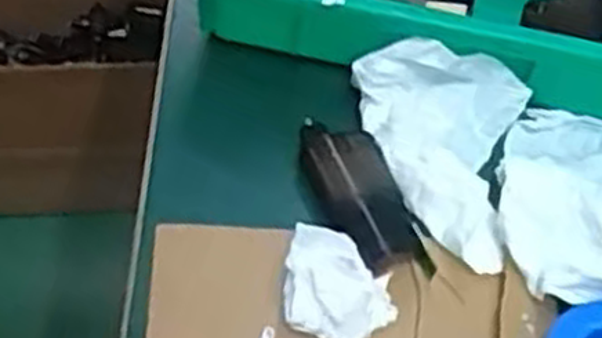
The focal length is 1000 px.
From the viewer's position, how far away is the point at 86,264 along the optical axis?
129.9cm

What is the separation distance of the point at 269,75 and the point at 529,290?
19.3 cm

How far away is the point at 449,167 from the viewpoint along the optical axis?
0.518 metres

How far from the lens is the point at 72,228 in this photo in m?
1.302

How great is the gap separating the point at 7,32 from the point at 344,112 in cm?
102.1

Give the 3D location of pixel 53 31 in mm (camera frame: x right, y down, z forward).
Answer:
(-367, -205, 1460)

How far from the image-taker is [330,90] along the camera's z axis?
571 millimetres

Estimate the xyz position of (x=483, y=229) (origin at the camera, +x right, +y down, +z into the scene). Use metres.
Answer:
(0.092, 0.031, 0.513)

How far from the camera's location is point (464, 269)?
19.95 inches

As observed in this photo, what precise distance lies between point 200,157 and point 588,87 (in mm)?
208

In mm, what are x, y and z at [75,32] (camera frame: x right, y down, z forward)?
(-333, -203, 1460)

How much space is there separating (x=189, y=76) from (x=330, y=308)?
0.181 m

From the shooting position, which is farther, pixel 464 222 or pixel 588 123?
pixel 588 123

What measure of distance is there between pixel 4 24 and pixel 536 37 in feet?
3.619

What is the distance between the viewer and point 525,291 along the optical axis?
489mm

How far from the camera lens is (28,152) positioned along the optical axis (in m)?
1.259

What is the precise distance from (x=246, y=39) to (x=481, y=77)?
129mm

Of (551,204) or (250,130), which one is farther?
(250,130)

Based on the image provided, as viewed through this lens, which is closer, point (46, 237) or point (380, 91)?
point (380, 91)

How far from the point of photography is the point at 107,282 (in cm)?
130.0

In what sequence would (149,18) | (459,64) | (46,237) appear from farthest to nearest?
(149,18) → (46,237) → (459,64)

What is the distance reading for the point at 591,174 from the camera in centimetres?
52.0

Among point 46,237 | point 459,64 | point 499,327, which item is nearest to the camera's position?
point 499,327
